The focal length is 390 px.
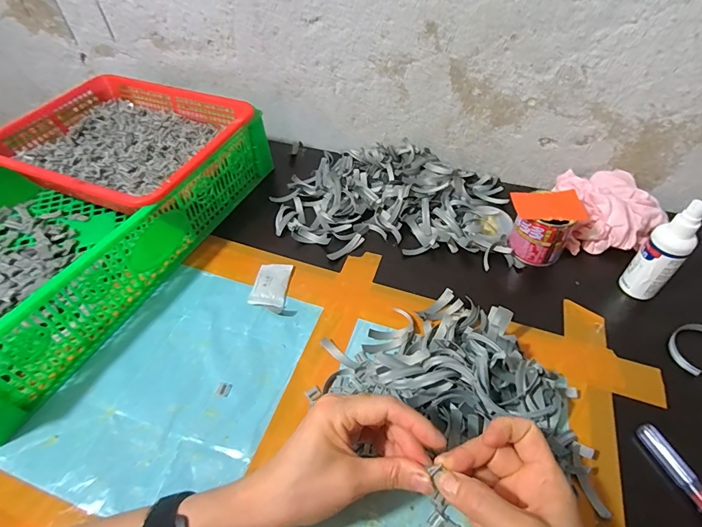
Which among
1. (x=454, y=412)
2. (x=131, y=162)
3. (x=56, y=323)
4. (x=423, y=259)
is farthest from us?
(x=131, y=162)

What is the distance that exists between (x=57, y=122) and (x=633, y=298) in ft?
2.661

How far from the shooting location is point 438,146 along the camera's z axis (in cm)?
60.6

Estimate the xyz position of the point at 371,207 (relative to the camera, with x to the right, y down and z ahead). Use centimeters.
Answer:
(3.1, -8.1, 55.5)

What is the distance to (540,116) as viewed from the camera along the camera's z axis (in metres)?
0.518

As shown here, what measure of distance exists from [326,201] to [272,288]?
0.168 meters

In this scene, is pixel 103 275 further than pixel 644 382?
Yes

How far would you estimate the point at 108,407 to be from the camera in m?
0.387

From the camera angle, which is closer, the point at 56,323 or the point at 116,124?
the point at 56,323

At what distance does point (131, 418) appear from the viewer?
1.252ft

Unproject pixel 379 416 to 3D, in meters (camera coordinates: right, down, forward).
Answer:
(0.020, 0.104, 0.271)

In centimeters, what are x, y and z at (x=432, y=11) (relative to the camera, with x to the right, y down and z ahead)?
(10.2, -31.4, 47.5)

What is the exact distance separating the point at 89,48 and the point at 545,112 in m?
0.783

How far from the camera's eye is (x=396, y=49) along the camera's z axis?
20.64 inches

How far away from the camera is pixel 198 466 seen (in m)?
0.351

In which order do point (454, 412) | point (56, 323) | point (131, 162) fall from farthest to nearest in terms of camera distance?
point (131, 162)
point (56, 323)
point (454, 412)

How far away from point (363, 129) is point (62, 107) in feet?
1.471

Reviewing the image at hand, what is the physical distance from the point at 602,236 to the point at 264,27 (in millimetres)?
549

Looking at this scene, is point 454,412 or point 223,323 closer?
point 454,412

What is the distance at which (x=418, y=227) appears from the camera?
527 mm

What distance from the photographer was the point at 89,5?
0.651 m

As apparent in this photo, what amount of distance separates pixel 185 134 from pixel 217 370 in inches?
14.35

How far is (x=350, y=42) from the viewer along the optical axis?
1.767 feet
